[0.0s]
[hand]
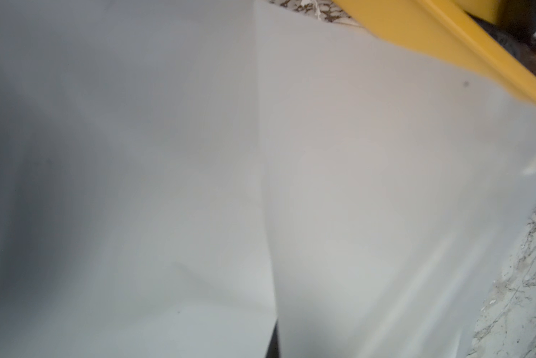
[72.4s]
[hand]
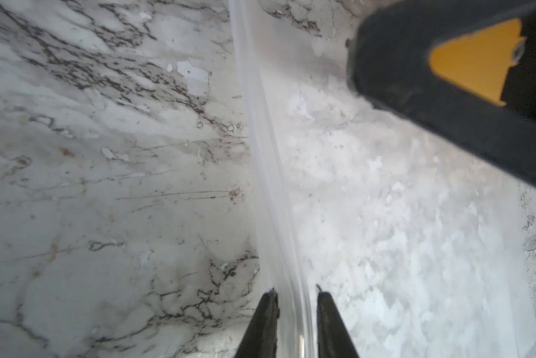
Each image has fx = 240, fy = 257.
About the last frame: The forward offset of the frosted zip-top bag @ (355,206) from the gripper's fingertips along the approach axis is 6.9 cm.
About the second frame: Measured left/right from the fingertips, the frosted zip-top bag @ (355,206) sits 4.1 cm to the right.
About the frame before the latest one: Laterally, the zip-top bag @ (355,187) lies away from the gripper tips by 4.8 cm to the right.
